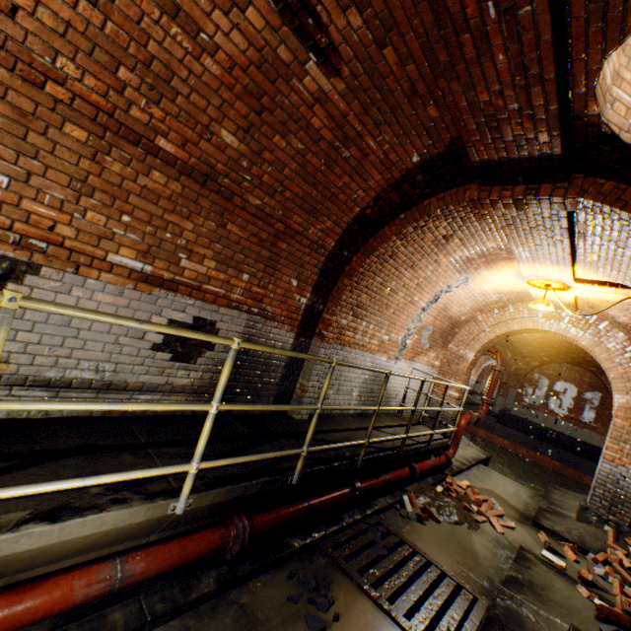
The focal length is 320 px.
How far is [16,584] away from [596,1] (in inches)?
189

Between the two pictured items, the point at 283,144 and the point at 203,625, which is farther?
the point at 283,144

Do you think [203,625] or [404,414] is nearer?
[203,625]

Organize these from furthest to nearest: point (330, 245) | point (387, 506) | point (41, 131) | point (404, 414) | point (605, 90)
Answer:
1. point (404, 414)
2. point (387, 506)
3. point (330, 245)
4. point (605, 90)
5. point (41, 131)

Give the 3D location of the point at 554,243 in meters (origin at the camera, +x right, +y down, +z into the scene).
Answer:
(3.50, -1.06, 4.62)

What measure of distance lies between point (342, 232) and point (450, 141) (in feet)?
5.43

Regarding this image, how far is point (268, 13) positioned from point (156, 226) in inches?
75.9

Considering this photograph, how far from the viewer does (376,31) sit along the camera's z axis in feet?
7.88

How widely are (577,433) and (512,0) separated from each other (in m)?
23.4

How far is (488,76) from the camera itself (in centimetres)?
241

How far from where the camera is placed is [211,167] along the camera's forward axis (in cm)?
306

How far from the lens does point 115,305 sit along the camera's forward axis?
297cm

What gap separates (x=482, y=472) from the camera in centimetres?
886

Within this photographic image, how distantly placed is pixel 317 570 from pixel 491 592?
2.39 metres

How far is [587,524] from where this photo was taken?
6.77 metres

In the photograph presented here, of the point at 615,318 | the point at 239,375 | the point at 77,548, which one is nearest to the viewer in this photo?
the point at 77,548

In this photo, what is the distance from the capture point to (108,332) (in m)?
2.99

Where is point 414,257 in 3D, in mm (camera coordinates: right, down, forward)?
(1757, -1023, 5594)

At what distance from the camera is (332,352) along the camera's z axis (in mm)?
5543

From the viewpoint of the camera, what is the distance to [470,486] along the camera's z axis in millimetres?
7473

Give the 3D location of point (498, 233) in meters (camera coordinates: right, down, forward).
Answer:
(2.94, -1.33, 5.08)

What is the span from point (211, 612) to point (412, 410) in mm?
3623

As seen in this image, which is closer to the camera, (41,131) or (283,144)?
(41,131)
